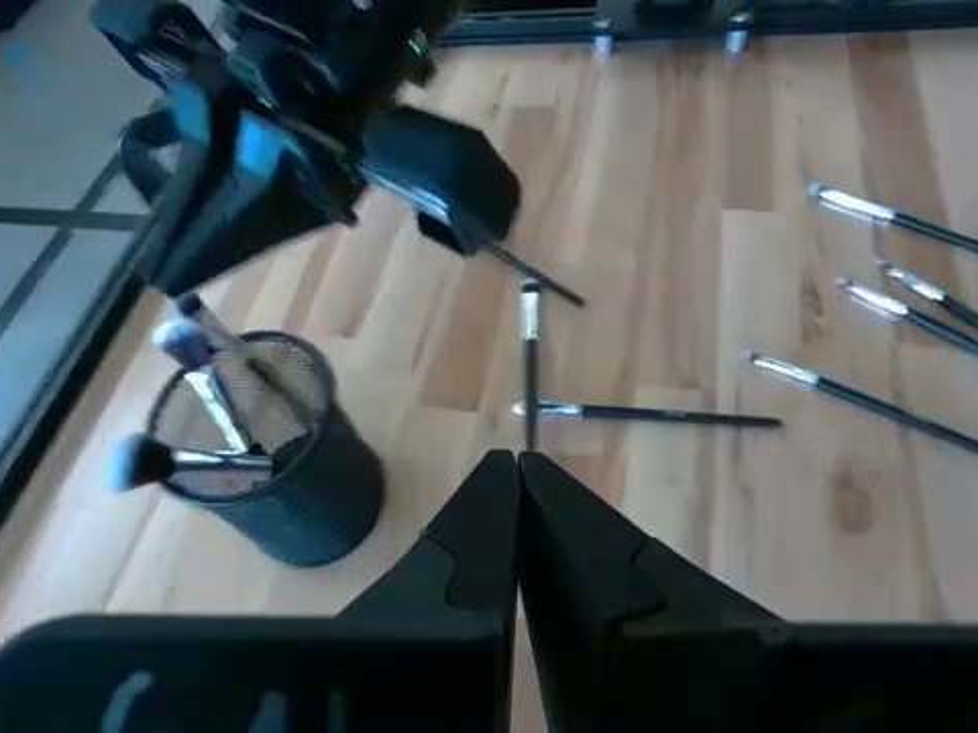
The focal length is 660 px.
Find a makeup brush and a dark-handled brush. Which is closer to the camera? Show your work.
Makeup brush: at (178, 336), depth ~ 29.7 cm
Dark-handled brush: at (767, 363), depth ~ 36.8 cm
Comparison: 29.7 < 36.8
Answer: makeup brush
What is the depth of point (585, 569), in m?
0.068
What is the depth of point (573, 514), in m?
0.081
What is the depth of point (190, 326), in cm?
29.8
